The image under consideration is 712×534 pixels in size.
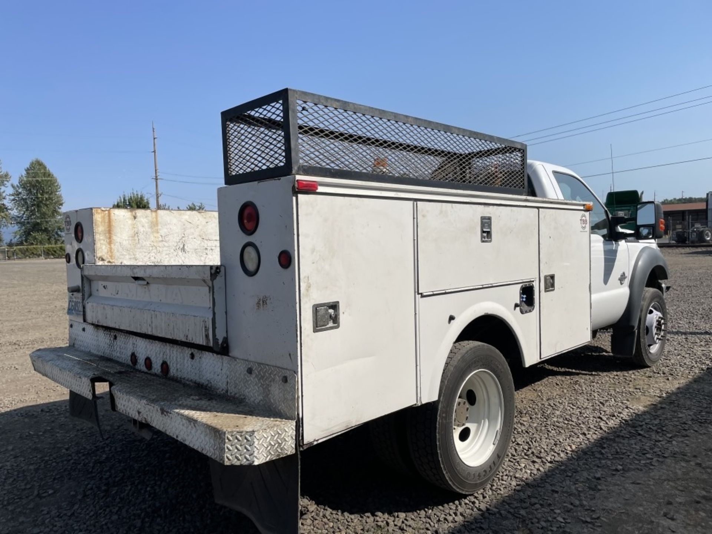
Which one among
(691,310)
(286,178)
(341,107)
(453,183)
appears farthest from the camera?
(691,310)

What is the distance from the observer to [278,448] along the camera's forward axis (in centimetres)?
221

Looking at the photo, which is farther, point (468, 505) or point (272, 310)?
point (468, 505)

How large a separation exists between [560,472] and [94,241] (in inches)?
141

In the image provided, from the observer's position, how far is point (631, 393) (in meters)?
5.13

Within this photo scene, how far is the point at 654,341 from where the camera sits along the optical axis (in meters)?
6.07

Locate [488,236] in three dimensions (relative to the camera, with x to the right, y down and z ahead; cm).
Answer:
(86, -20, 338)

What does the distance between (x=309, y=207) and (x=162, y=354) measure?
4.84 feet

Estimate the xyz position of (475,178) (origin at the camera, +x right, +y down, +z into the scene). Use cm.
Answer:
(82, -61, 354)

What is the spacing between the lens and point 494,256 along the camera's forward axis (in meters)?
3.43

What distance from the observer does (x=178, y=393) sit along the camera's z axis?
274 centimetres

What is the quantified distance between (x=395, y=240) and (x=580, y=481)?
82.1 inches

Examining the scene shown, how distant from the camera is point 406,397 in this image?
2.75 m

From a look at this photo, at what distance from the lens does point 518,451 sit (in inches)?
152

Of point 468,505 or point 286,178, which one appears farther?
point 468,505

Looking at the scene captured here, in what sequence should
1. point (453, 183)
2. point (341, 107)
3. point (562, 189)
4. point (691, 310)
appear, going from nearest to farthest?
point (341, 107), point (453, 183), point (562, 189), point (691, 310)

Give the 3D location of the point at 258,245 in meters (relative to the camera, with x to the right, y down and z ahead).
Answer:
(-0.46, -0.10, 2.44)

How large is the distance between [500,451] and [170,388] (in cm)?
213

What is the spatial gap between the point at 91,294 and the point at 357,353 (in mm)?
2301

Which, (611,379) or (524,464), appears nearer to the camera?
(524,464)

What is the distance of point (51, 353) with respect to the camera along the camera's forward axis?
12.3ft

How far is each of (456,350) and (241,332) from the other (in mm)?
1311

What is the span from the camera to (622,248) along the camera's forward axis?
5477 mm
